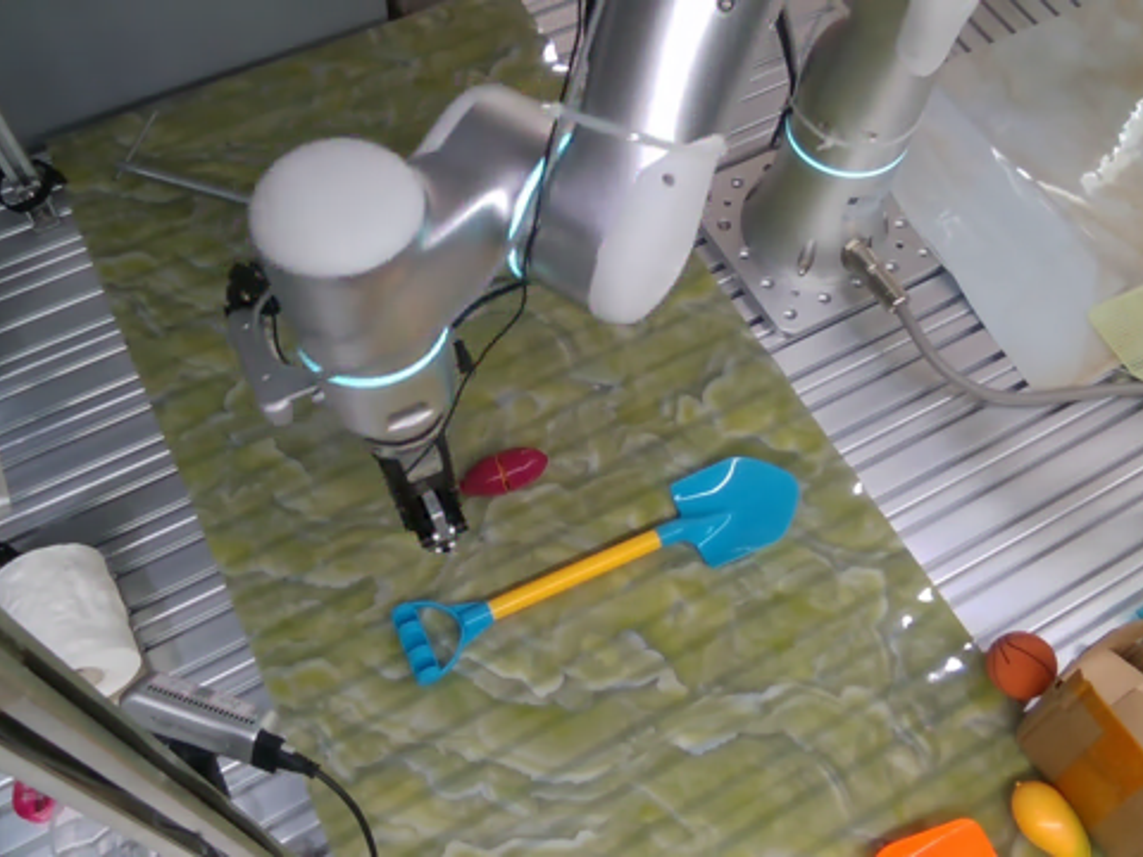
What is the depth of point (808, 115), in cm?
105.1
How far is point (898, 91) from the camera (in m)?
0.983
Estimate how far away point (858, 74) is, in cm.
97.8
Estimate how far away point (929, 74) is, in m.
0.984
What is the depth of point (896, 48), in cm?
93.4
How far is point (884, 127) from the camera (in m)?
1.023
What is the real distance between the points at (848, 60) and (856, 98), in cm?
3.7
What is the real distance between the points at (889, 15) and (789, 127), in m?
0.201
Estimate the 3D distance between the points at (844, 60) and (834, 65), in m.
0.013
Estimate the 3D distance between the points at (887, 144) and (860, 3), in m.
0.162
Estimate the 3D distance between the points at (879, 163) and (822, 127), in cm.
7.2
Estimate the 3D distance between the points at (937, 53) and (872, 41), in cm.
6.0
